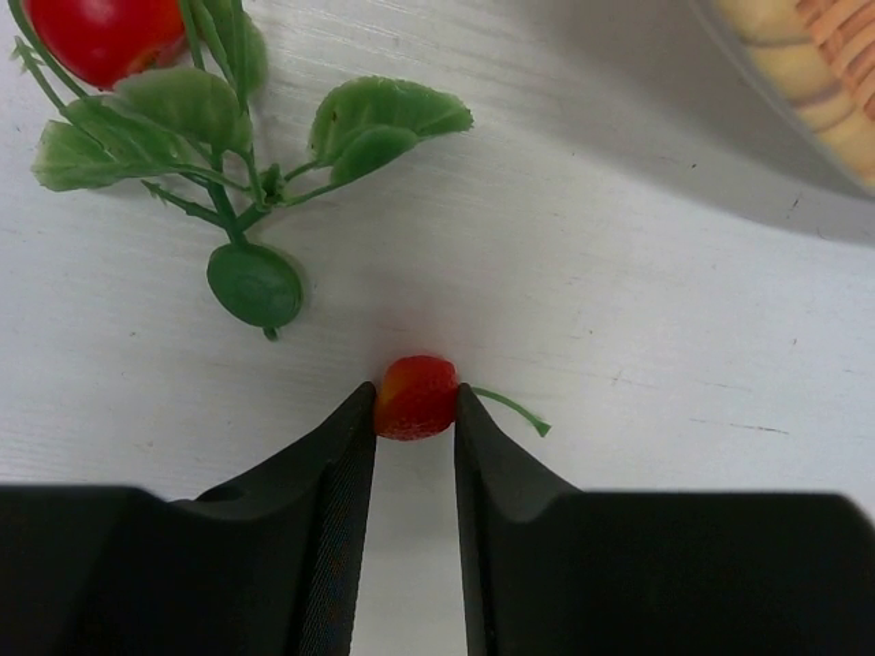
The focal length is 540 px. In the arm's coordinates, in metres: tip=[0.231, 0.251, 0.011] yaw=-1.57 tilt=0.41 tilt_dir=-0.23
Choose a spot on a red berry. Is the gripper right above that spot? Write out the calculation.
Red berry: at (420, 386)
Where the gripper would land: (415, 395)
Error right in the image ≈ 0.001 m
Error up in the image ≈ 0.009 m
Image right, in the arm's axes = (cos(yaw), sin(yaw)) = (cos(-1.57), sin(-1.57)) = (0.001, -1.000)
Image up, in the arm's axes = (-sin(yaw), cos(yaw)) = (1.000, 0.001)
Move = error right * image right + error up * image up = 0.001 * (0.001, -1.000) + 0.009 * (1.000, 0.001) = (0.009, -0.001) m
Target = tip + move = (0.231, 0.251) + (0.009, -0.001) = (0.240, 0.250) m
Distance to move = sqrt(0.009^2 + (-0.001)^2) = 0.009 m
Lined up (within 0.02 m)? 0.009 < 0.02, so yes
